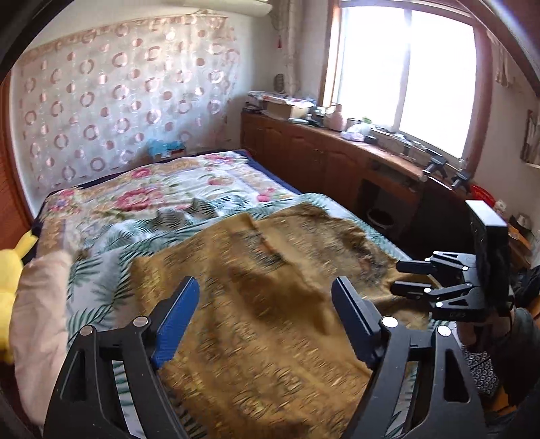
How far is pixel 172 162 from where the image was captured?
1232mm

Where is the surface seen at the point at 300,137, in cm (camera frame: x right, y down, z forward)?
(28.2, -71.5, 153.0)

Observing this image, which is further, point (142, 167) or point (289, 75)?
point (289, 75)

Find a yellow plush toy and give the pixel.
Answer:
(10, 270)

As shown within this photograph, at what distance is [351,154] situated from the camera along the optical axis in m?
1.25

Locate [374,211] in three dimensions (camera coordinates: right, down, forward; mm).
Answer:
(873, -131, 1492)

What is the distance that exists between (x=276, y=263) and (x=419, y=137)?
65.37 inches

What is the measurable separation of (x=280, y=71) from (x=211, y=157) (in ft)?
4.50

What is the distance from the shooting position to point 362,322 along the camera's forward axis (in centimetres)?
7.3

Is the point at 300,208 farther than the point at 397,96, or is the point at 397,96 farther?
the point at 397,96

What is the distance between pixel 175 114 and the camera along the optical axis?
1.59 meters

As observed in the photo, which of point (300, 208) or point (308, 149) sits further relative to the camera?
point (308, 149)

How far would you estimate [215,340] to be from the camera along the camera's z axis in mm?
182

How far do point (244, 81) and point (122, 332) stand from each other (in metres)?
2.31

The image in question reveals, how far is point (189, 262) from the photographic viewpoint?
0.25 meters

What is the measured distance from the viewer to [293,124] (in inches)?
60.70

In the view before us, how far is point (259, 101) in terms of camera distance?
1749 millimetres

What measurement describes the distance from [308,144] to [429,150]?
947 millimetres

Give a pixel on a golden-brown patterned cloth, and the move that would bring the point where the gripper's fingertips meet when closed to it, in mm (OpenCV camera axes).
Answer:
(270, 270), offset (7, 17, 121)
